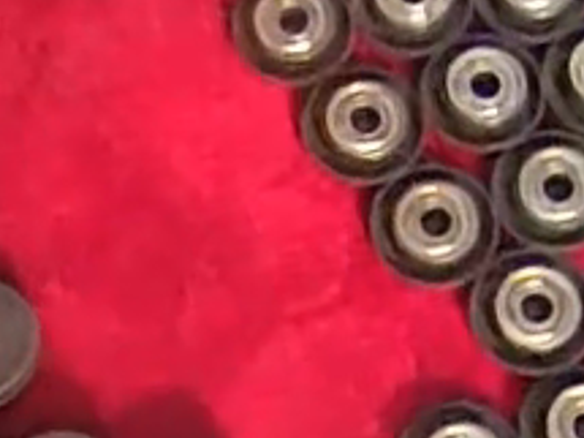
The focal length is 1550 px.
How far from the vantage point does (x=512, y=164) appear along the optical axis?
16.46 inches

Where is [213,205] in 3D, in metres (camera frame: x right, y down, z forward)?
(-0.021, -0.004, 0.421)

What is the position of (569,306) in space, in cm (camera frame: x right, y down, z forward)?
(7.2, 2.3, 40.4)

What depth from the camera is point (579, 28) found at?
43.1 cm

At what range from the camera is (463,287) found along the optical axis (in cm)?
40.9

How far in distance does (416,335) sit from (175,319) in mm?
64

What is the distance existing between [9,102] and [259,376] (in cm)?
10.6

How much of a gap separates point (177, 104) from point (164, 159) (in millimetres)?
16

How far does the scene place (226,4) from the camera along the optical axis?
0.440 m

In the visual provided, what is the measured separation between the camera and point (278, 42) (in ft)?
1.410

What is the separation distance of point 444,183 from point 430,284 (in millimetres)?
28

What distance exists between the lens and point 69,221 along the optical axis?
1.373 ft

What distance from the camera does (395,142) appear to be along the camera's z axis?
421 millimetres

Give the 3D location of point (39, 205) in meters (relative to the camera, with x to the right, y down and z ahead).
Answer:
(-0.069, -0.004, 0.420)

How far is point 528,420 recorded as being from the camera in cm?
39.8

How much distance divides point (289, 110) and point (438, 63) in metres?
0.043

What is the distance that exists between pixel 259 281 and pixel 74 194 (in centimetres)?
5.6

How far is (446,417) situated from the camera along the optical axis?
399mm
